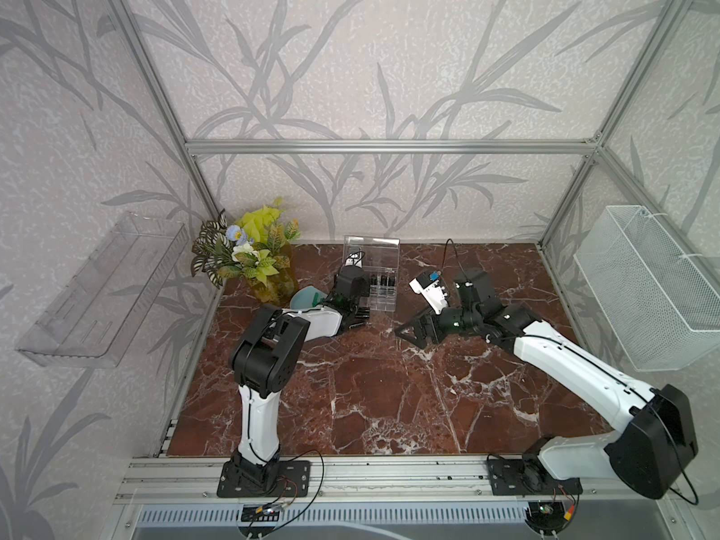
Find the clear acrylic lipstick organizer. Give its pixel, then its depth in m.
(380, 263), 1.174 m
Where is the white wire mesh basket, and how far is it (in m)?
(674, 323), 0.604 m
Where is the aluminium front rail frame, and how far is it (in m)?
(403, 498), 0.737 m
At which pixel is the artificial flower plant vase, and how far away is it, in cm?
(254, 247), 90.5 cm
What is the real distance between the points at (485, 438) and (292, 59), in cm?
104.1
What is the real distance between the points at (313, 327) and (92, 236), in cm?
49.3
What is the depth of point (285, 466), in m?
0.760
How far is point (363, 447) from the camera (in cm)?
79.9
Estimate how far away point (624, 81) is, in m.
0.846
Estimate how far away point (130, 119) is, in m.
0.779
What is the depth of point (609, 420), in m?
0.455
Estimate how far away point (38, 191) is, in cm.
56.4
